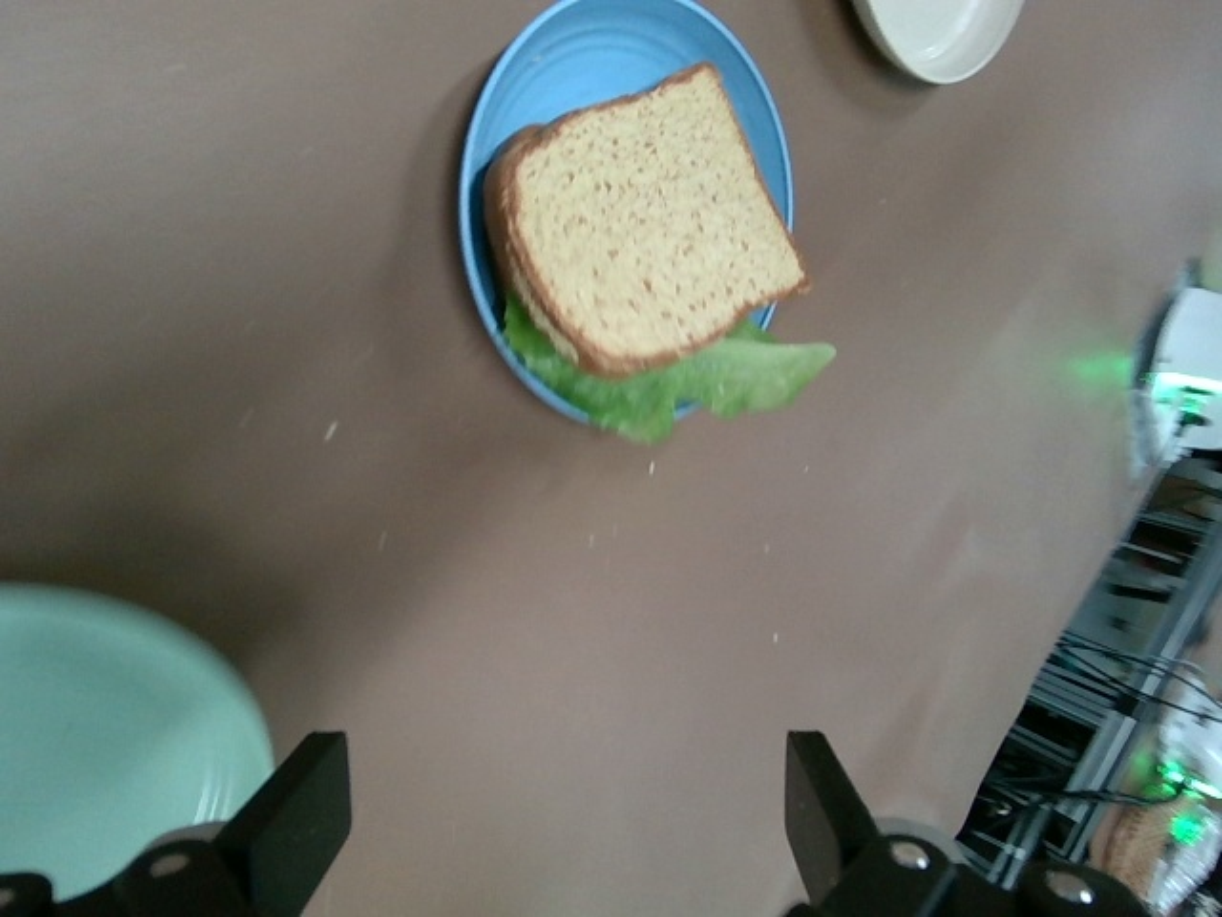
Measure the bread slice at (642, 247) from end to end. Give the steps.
Actual size: about 11.1 cm
Endpoints: (581, 110), (689, 353)
Apparent size = sqrt((689 - 581)^2 + (353 - 110)^2) = 266 px
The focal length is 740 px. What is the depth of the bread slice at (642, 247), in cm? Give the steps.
Depth = focal length * actual size / apparent size = 740 * 11.1 / 266 = 30.9 cm
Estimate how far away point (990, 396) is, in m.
0.654
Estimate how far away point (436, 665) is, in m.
0.364
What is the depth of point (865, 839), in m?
0.112
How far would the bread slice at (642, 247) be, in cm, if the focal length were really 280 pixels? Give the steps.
Depth = focal length * actual size / apparent size = 280 * 11.1 / 266 = 11.7 cm
